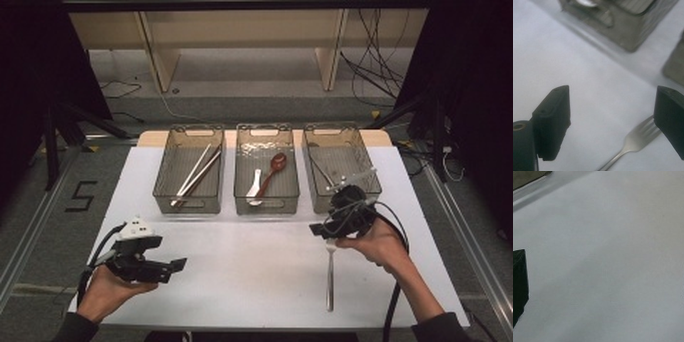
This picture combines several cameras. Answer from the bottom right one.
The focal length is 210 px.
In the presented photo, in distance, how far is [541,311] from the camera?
0.179 meters

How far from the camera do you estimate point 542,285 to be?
7.39 inches

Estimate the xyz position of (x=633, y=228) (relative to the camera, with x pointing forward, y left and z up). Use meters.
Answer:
(0.226, -0.037, 0.030)

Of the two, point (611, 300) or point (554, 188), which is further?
point (554, 188)

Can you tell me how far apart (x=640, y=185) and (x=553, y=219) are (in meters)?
0.114

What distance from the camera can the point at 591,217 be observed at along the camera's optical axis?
0.225m

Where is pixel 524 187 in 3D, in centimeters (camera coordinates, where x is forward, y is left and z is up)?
(23.0, 8.3, 7.7)

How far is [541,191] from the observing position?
231 millimetres

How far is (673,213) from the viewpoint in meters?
0.242

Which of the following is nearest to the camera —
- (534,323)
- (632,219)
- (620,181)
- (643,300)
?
(534,323)

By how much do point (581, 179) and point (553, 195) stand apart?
0.134ft

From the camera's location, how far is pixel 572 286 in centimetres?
19.1

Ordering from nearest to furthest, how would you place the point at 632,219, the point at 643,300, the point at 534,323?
1. the point at 534,323
2. the point at 643,300
3. the point at 632,219

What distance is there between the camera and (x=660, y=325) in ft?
0.614

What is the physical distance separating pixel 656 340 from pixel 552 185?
0.622 ft

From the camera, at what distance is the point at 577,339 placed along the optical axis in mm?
173

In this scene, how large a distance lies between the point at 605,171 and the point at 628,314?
17.0cm

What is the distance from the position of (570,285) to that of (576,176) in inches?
5.25

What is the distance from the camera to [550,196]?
0.230m

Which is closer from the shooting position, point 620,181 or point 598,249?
point 598,249

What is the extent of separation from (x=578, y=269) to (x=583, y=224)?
5.0 centimetres

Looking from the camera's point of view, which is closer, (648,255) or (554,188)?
(648,255)

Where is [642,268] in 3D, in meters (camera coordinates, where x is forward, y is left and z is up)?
(0.208, -0.042, -0.011)
